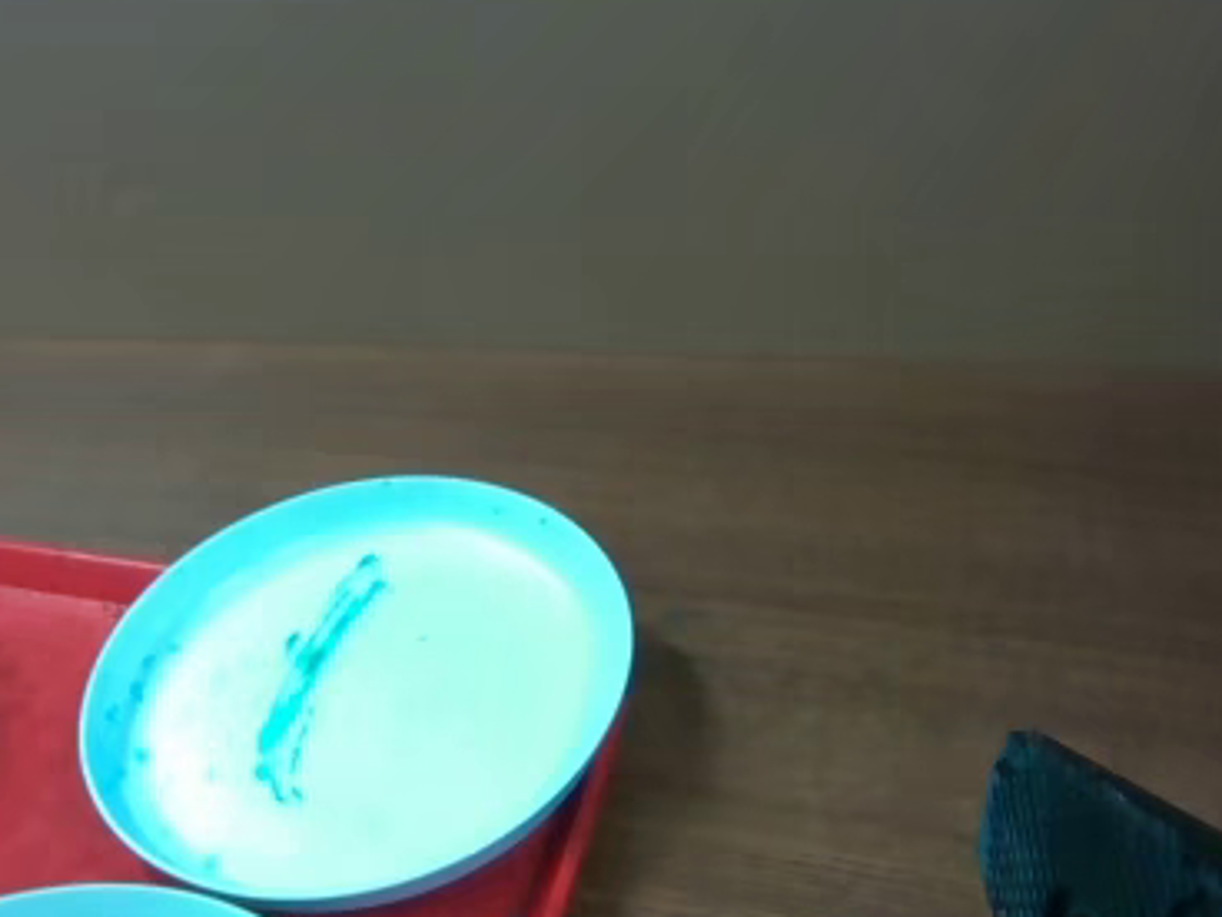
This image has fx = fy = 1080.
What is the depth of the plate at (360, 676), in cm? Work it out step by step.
Real span ≈ 18.0 cm
Opposite edges: (87, 694), (622, 694)
Span in pixels = 622 - 87 = 535 px
Depth = focal length × real span / span in pixels = 1080 × 18.0 / 535 = 36.3 cm
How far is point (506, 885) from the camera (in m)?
0.30
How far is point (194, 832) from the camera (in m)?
0.33
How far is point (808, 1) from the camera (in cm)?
53.3
